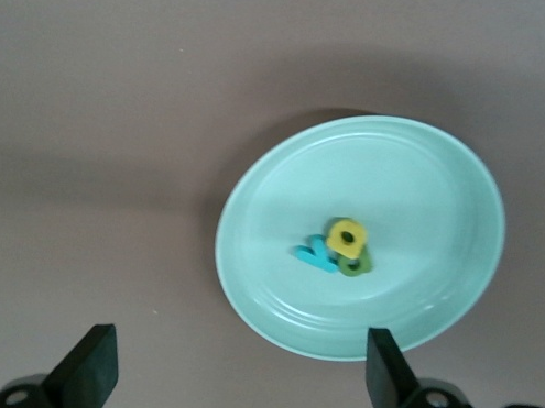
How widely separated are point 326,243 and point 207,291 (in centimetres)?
10.4

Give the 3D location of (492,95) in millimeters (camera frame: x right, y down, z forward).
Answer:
(145, -72, 274)

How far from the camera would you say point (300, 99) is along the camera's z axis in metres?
0.273

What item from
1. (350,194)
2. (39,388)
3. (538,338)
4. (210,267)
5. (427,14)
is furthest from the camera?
(538,338)

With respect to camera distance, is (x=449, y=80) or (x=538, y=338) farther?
(x=538, y=338)

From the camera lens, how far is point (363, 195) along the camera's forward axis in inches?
11.83

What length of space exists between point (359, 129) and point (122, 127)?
0.507 ft

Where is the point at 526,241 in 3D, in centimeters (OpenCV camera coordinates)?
(19.5, 2.9, 32.6)

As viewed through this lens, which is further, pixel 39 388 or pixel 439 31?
pixel 439 31

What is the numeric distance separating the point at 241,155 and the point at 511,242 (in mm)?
217

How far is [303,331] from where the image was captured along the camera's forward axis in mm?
342

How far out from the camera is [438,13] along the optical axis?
0.251 metres

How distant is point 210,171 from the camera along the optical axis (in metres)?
0.294

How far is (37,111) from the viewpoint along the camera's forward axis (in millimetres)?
272

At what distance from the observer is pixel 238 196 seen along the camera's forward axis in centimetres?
27.7

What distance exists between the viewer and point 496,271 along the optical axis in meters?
0.338

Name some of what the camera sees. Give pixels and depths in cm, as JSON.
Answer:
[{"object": "green plate", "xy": [414, 193], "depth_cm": 29.9}]

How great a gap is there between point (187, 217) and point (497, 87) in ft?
0.748
